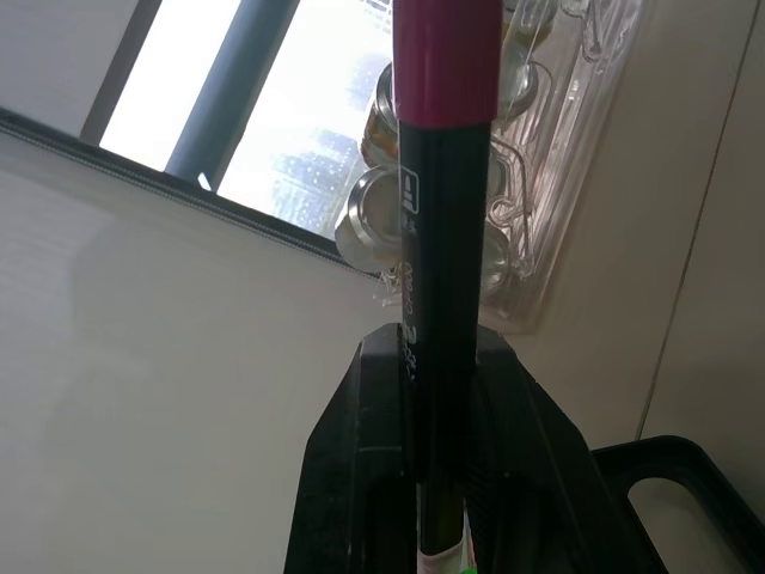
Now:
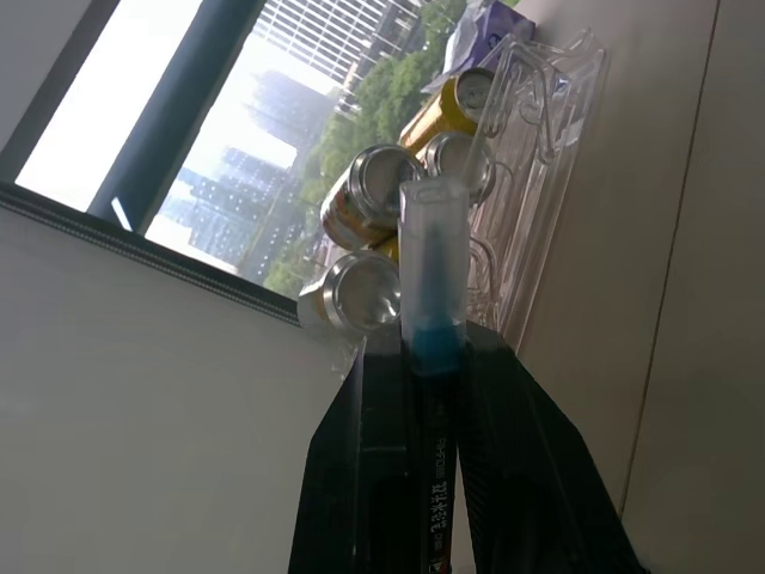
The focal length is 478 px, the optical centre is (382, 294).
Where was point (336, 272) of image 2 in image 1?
[361, 185]
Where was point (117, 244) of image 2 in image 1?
[190, 198]
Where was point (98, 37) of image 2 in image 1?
[165, 4]
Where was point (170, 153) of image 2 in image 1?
[235, 111]
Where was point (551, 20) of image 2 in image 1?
out of view
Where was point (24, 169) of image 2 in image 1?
[109, 134]
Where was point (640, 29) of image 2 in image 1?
out of view
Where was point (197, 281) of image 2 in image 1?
[263, 230]
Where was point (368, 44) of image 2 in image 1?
out of view
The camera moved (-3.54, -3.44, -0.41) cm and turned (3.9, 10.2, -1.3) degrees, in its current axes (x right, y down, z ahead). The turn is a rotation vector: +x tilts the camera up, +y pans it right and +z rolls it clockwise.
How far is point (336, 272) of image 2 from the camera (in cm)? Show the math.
Match in image 1: (361, 185)
Lens distortion: small
With the camera's turn undone = (361, 185) rotated by (-3.9, -10.2, 1.3) degrees = (277, 215)
Parallax in x = 277 − 336 = -59 px
Pixels from centre = 277 − 382 = -105 px
Depth = (focal length × move right − pixels from centre × move ahead) / parallax = (478 × (-3.54) − (-105) × (-0.41)) / (-59) = (-1692.12 − 43.05) / (-59) = -1735.17 / (-59) = 29.4 cm
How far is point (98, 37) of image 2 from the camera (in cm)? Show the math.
Match in image 1: (165, 4)
Lens distortion: too large to triangulate
Estimated depth ≈ 70.6 cm
